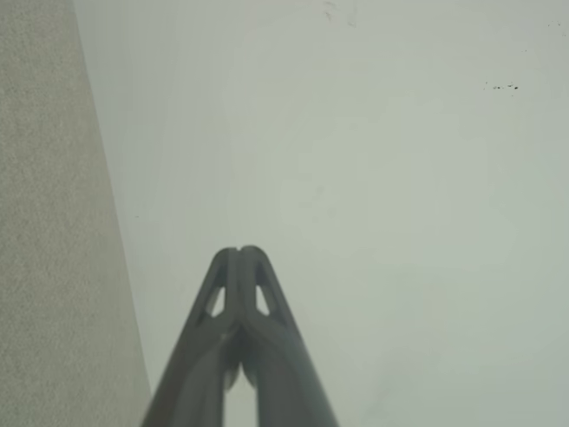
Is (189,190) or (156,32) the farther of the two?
(189,190)

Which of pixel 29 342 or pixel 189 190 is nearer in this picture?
pixel 29 342

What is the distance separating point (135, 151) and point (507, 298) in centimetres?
74.1

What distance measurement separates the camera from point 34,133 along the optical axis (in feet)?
0.842

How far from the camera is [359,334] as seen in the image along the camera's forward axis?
0.877 metres

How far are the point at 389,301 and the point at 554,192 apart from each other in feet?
1.100

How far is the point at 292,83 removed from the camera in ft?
1.979

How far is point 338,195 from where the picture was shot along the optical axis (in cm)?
70.3

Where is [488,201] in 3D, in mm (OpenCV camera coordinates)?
(336, -20, 728)

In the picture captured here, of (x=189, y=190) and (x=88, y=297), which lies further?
(x=189, y=190)

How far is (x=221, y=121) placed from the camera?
0.623m

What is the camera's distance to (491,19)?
580 mm

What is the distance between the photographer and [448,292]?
0.830m

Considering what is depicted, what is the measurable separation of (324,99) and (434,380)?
0.700 metres

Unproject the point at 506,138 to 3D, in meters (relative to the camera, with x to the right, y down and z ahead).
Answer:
(0.336, -0.115, 0.671)

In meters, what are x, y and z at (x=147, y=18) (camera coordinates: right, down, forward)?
(-0.178, -0.254, 0.545)

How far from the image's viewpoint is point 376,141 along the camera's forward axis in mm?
659

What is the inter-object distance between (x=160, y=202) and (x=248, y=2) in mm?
329

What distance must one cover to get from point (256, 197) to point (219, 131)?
0.125 meters

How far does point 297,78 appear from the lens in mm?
600

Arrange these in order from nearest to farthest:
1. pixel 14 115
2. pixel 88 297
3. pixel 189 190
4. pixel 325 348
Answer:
pixel 14 115 → pixel 88 297 → pixel 189 190 → pixel 325 348

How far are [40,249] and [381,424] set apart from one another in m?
1.006

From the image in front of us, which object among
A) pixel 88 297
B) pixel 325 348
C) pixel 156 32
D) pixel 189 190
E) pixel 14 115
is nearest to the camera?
pixel 14 115
